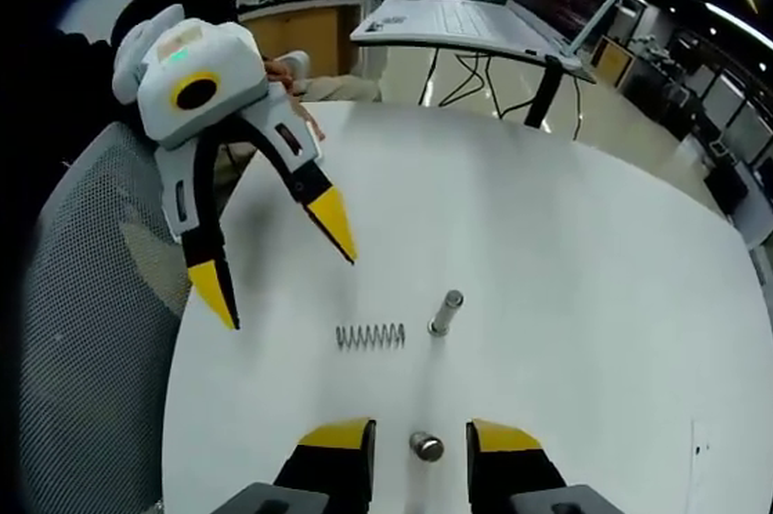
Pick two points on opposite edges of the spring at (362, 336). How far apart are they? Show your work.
Real size ≈ 5.3 cm
Endpoints: (336, 338), (404, 334)
Size in pixels = √((404 − 336)² + (338 − 334)²) = 68 px
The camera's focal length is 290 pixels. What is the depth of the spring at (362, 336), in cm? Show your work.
Depth = focal length × real size ÷ size in pixels = 290 × 5.3 ÷ 68 = 22.6 cm
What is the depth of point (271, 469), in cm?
17.3
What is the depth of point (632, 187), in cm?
36.7
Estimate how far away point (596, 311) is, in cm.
25.7
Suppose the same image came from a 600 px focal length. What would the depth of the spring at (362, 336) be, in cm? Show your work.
Depth = focal length × real size ÷ size in pixels = 600 × 5.3 ÷ 68 = 46.8 cm
